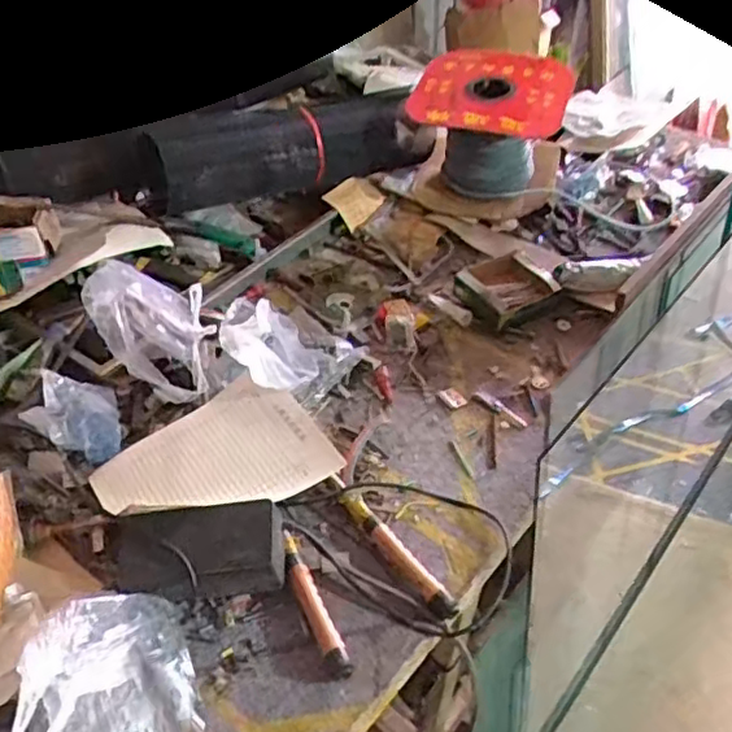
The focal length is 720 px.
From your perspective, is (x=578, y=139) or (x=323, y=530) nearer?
(x=323, y=530)

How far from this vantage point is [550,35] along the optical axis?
1.926m

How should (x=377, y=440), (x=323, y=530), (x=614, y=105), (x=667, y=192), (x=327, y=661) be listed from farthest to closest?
1. (x=614, y=105)
2. (x=667, y=192)
3. (x=377, y=440)
4. (x=323, y=530)
5. (x=327, y=661)

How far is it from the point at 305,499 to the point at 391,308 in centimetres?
35.6

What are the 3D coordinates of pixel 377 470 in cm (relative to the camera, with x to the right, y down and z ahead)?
(1.4, 13.2, 91.1)

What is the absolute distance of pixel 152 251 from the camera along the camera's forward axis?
1165mm

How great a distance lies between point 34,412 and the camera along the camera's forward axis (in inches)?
33.63

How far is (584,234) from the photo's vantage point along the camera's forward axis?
4.272 feet

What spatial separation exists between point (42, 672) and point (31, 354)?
0.498 meters

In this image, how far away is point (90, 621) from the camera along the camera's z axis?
65.5cm

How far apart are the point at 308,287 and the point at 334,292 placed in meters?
0.043

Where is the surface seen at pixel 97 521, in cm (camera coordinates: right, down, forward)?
(-30.6, 17.7, 82.7)

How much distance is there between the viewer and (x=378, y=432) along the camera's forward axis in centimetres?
95.0

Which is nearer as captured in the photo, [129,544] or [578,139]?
[129,544]

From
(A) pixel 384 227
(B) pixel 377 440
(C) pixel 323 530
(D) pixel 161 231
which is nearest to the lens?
(C) pixel 323 530

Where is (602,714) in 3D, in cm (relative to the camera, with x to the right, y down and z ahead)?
(45.2, 66.5, 138.2)

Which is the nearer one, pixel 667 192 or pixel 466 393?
pixel 466 393

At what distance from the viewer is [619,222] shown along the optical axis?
4.356ft

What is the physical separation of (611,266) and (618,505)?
1.011 m

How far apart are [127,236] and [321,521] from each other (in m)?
0.535

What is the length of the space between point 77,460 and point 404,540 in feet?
1.361

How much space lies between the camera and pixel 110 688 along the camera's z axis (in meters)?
0.652

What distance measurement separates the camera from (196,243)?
1.173m
